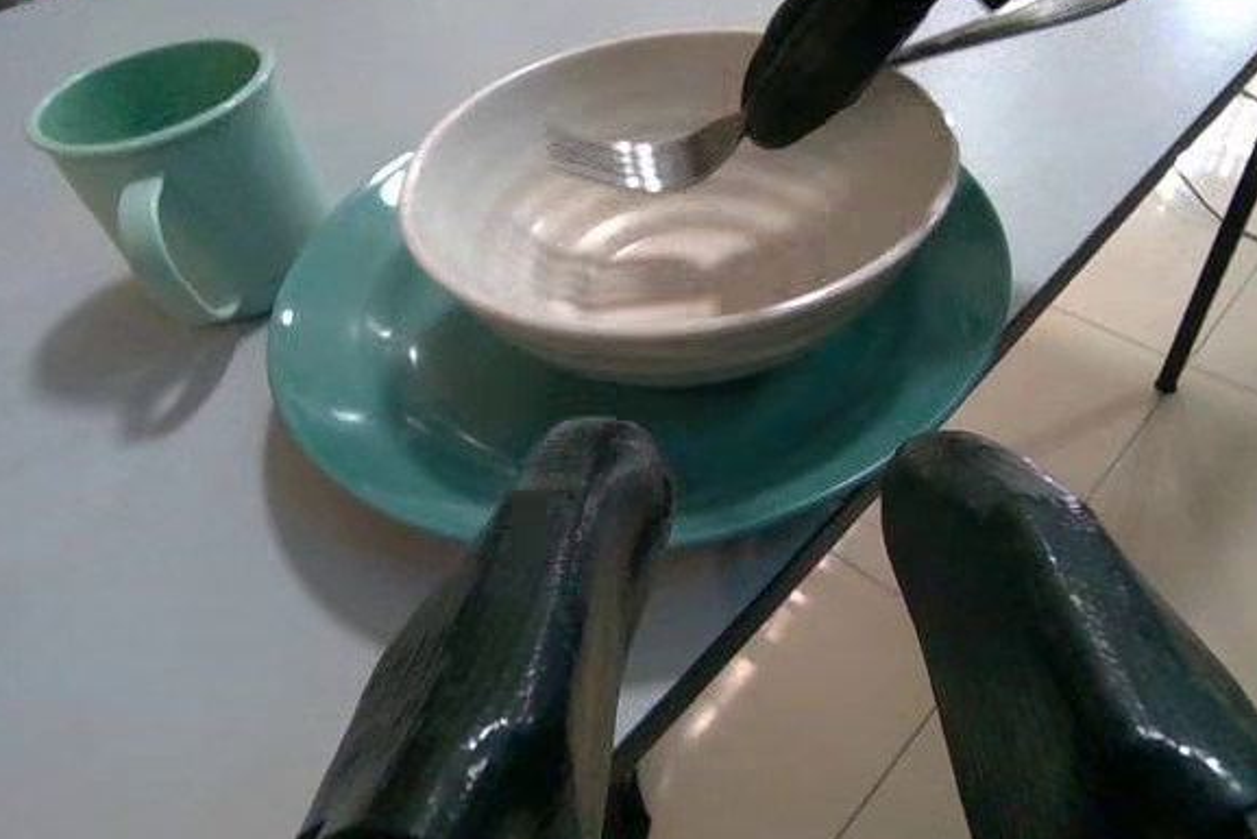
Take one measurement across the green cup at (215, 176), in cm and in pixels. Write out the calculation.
True span ~ 6.8 cm
Opposite edges: (98, 220), (299, 146)
Span in the image = sqrt((299 - 98)**2 + (220 - 146)**2) = 214 px
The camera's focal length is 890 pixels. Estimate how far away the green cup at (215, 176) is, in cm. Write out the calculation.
Depth = focal length * true span / span in the image = 890 * 6.8 / 214 = 28.3 cm
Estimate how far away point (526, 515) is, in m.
0.074
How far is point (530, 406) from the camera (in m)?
0.265
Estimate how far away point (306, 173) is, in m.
0.319
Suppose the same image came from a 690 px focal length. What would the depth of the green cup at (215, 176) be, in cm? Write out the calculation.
Depth = focal length * true span / span in the image = 690 * 6.8 / 214 = 21.9 cm
